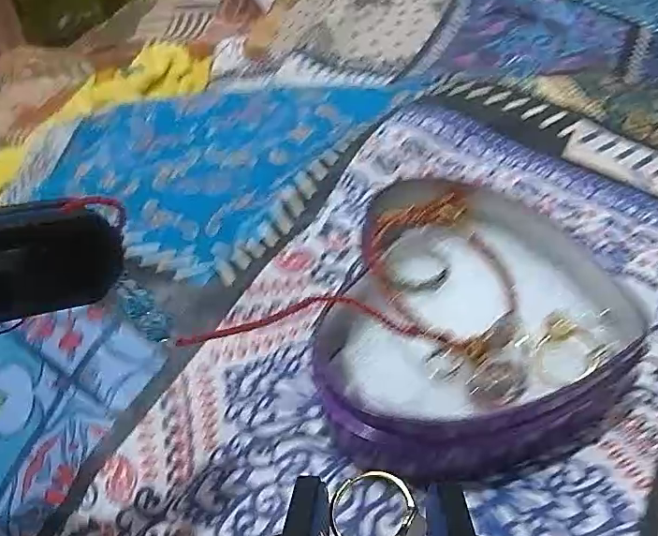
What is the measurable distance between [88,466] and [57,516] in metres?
0.022

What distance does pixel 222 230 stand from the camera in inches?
10.00

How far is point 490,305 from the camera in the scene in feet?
0.578

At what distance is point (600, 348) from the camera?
156mm

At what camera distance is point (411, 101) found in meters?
0.293

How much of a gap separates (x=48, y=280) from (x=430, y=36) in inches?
21.93

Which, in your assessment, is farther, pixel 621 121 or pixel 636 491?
pixel 621 121

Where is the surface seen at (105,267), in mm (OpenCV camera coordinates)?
(-43, -1, 107)

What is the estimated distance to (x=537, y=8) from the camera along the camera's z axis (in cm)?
55.5

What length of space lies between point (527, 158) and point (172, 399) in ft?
0.626

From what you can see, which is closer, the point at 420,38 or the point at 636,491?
the point at 636,491

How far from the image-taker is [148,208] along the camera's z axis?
26.5cm

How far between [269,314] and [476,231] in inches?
3.32

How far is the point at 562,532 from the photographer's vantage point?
0.441ft

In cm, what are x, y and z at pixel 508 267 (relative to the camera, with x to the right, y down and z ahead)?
(6.0, -0.1, 18.9)

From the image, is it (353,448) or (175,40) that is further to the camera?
(175,40)

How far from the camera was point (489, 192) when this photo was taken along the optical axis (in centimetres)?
20.0

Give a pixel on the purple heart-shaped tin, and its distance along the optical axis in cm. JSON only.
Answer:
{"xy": [480, 420], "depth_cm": 13.7}
